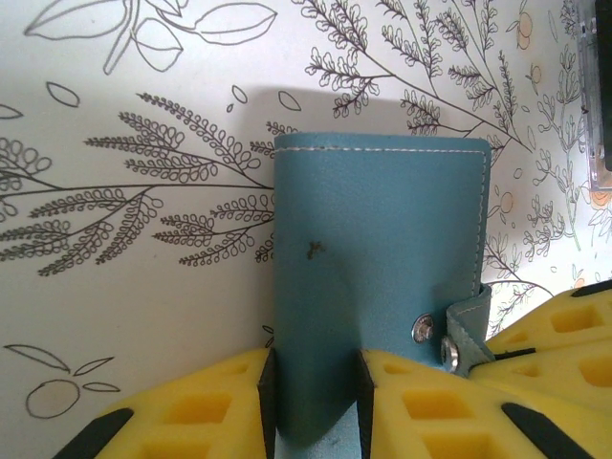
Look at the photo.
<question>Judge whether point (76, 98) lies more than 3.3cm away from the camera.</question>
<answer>Yes.</answer>
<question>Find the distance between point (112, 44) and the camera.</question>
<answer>Approx. 7.0cm.</answer>
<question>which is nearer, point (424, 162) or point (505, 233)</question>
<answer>Point (424, 162).</answer>
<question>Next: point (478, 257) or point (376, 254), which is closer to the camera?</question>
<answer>Point (376, 254).</answer>
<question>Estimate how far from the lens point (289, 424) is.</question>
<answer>Approx. 9.0cm.</answer>
